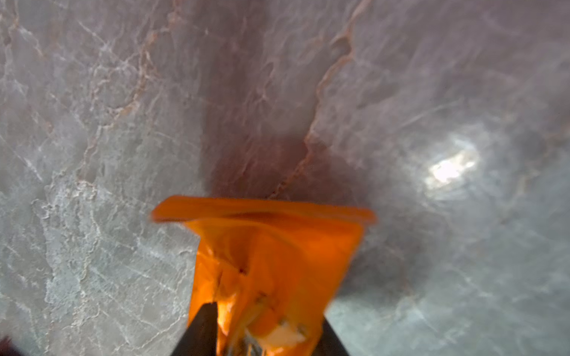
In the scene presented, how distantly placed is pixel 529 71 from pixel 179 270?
13.1 centimetres

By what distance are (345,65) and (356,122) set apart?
0.051 feet

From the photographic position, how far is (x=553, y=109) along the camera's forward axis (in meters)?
0.070

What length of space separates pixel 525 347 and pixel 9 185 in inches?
8.82

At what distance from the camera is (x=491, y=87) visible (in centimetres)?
7.1

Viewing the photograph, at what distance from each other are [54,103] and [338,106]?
0.365 feet

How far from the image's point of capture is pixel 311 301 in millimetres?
71

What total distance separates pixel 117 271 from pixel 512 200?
0.157 m

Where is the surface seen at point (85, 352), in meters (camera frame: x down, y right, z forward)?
(0.104, -0.128, 0.148)

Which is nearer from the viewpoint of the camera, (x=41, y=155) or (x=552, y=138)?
(x=552, y=138)

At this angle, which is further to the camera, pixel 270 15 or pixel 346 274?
pixel 346 274

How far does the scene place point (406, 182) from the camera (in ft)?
0.268

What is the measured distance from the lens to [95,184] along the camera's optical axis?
10.3 centimetres

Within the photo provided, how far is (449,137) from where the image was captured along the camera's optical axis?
76 millimetres

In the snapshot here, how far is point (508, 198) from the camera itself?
0.259 ft

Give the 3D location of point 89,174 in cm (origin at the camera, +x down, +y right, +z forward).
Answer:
(-0.1, -8.6, 10.2)

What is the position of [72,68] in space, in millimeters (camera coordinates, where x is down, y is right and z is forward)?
(-39, -81, 86)

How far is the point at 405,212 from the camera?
8.5 centimetres

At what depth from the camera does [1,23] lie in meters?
0.085

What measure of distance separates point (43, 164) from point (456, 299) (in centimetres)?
17.4

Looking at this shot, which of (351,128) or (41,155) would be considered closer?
(351,128)
